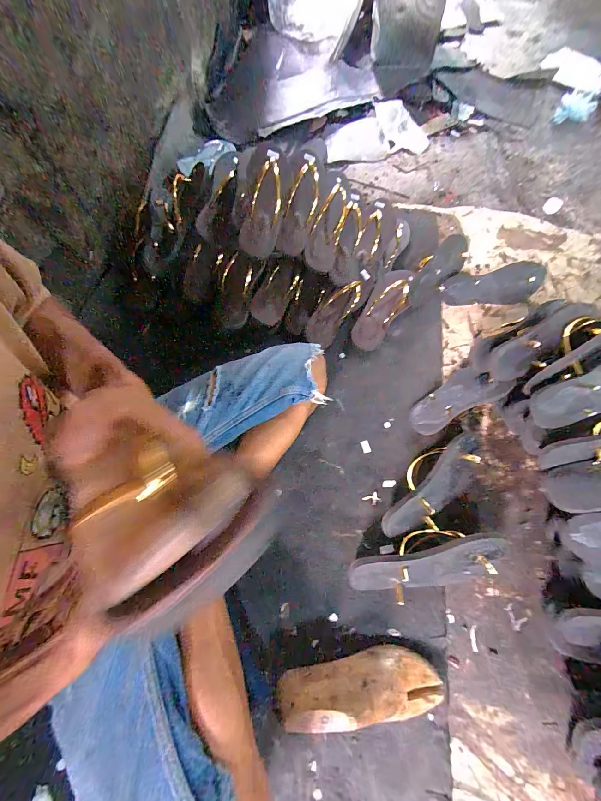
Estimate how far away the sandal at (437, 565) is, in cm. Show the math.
Opposite edges: (349, 584), (505, 550)
True size ≈ 26.4 cm
Size in the image = √((505 - 349)² + (584 - 550)²) = 160 px
Focal length ≈ 300 px
Depth = focal length · true size / size in the image = 300 · 26.4 / 160 = 49.5 cm
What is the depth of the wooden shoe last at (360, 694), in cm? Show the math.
Opposite edges: (278, 711), (440, 678)
True size ≈ 23.3 cm
Size in the image = √((440 - 278)² + (711 - 678)²) = 165 px
Depth = focal length · true size / size in the image = 300 · 23.3 / 165 = 42.4 cm
